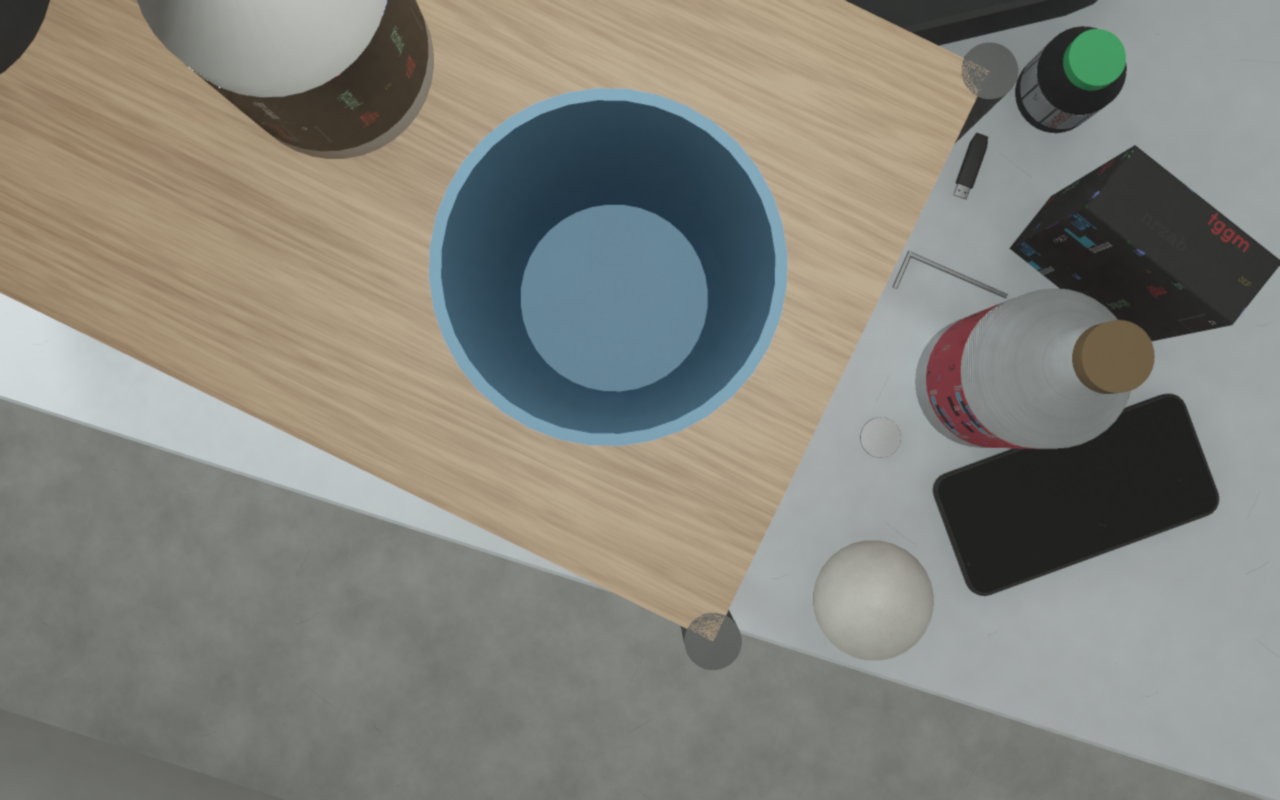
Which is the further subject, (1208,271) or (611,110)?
(1208,271)

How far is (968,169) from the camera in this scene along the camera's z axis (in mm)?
1039

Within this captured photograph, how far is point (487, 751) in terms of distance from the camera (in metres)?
1.764

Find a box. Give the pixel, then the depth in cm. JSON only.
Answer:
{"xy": [1146, 249], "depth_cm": 86.4}

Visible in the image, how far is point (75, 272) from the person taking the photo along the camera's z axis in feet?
1.796

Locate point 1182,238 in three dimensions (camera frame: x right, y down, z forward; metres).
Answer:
(0.259, -0.077, 0.864)

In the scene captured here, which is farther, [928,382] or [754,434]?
[928,382]

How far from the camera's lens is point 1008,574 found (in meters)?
1.031

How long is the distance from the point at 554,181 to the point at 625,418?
0.246ft

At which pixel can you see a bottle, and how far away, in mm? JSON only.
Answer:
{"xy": [1032, 372], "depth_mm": 814}

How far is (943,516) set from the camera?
1033 millimetres

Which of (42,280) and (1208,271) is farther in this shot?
(1208,271)

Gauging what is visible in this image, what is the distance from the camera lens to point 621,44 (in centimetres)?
54.9

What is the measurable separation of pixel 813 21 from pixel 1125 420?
1.801 feet

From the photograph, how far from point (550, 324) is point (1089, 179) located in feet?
1.559

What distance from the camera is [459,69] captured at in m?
0.549

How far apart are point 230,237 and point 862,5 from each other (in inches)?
23.06

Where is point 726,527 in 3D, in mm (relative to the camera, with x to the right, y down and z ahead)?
(26, 38, 545)

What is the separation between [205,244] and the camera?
1.796 ft
